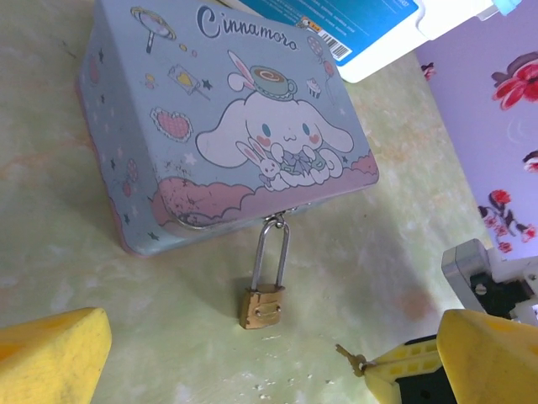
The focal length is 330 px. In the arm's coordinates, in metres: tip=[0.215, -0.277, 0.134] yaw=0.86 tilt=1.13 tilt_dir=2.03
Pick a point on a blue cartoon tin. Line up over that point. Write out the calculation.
Blue cartoon tin: pixel (253, 110)
Going straight down, the gripper lands at: (133, 334)
Error right in the picture ≈ 0.018 m
Error up in the picture ≈ 0.113 m
Picture right, in the arm's axes = (cos(yaw), sin(yaw)) = (cos(0.86), sin(0.86)) = (0.652, 0.758)
Picture up, in the arm's axes = (-sin(yaw), cos(yaw)) = (-0.758, 0.652)
Move = error right × picture right + error up × picture up = 0.018 × (0.652, 0.758) + 0.113 × (-0.758, 0.652) = (-0.074, 0.087) m
Target = tip + move = (0.215, -0.277) + (-0.074, 0.087) = (0.141, -0.190) m
Distance to move = √((-0.074)² + 0.087²) = 0.114 m
Lined up already (within 0.02 m)? 0.114 ≥ 0.02, so no
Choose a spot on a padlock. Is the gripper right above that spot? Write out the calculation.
Padlock: pixel (262, 307)
Going straight down, the gripper lands at: (133, 334)
Error right in the picture ≈ 0.074 m
Error up in the picture ≈ 0.020 m
Picture right, in the arm's axes = (cos(yaw), sin(yaw)) = (cos(0.86), sin(0.86)) = (0.652, 0.758)
Picture up, in the arm's axes = (-sin(yaw), cos(yaw)) = (-0.758, 0.652)
Move = error right × picture right + error up × picture up = 0.074 × (0.652, 0.758) + 0.020 × (-0.758, 0.652) = (0.033, 0.069) m
Target = tip + move = (0.215, -0.277) + (0.033, 0.069) = (0.248, -0.208) m
Distance to move = √(0.033² + 0.069²) = 0.076 m
Lined up (within 0.02 m)? 0.076 ≥ 0.02, so no
